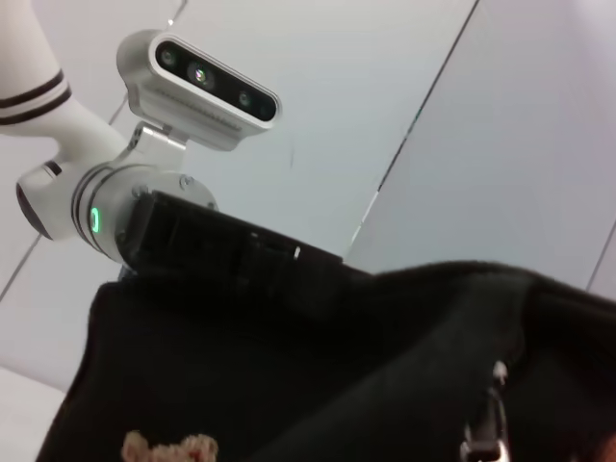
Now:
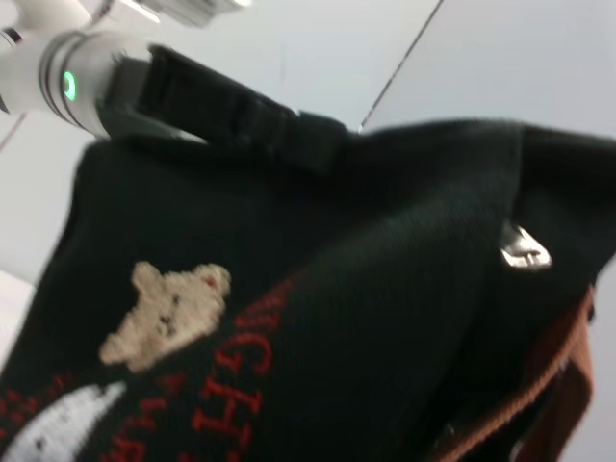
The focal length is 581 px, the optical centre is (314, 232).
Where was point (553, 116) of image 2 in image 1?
[564, 181]
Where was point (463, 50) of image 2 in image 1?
[466, 123]
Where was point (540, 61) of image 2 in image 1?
[543, 127]
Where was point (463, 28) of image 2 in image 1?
[464, 102]
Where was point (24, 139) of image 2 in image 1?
[51, 249]
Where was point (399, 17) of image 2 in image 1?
[402, 97]
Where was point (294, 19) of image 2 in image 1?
[300, 110]
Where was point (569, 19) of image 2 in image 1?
[567, 85]
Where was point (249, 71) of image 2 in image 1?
[262, 162]
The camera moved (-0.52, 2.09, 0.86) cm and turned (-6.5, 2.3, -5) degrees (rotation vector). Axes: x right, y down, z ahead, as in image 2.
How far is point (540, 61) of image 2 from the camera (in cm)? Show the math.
In image 1: (543, 127)
Lens distortion: small
Without the rotation = (543, 127) rotated by (6.5, -2.3, 5) degrees = (533, 79)
Shift in y = 79 - 61 = 18 px
Pixels from centre = 79 - 232 = -153 px
Depth = (focal length × move down - pixels from centre × move ahead) / shift = (581 × 2.09 - (-153) × 0.86) / 18 = (1214.29 - (-131.58)) / 18 = 1345.87 / 18 = 74.8 cm
